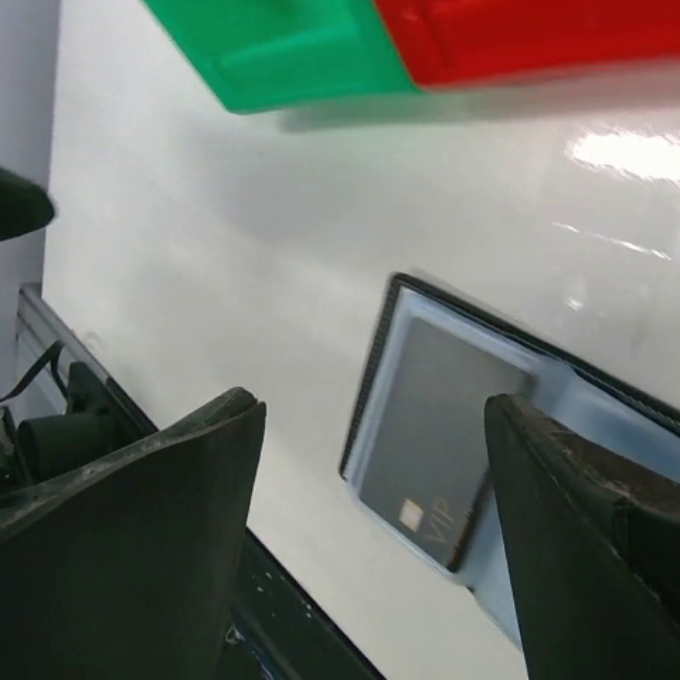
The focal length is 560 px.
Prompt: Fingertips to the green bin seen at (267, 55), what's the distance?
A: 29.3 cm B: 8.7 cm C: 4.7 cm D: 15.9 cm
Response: D

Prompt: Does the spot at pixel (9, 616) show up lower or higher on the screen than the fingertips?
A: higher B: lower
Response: B

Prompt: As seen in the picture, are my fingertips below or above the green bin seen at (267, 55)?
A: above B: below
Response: B

